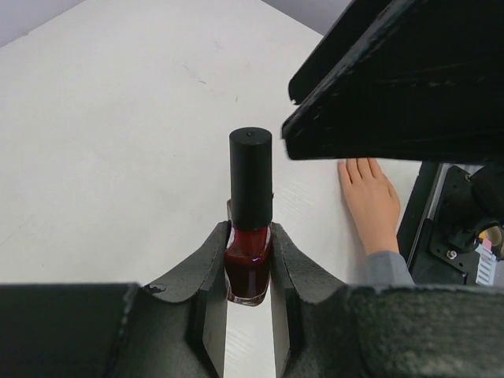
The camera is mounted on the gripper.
**With the gripper camera view in mind, would the long black cap at column 249, row 142 be wider than 26 mm? Yes or no?**
no

**Is the small dark red bottle less than 30 mm in width? Yes or no?**
yes

**Is the long black cap at column 249, row 142 down or up from the small dark red bottle, going by the image?**
up

